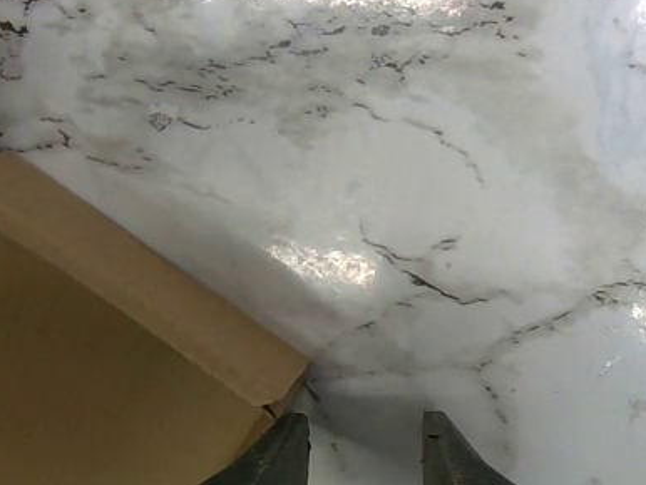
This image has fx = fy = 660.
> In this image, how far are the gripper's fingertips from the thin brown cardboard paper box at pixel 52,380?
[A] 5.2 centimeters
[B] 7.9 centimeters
[B]
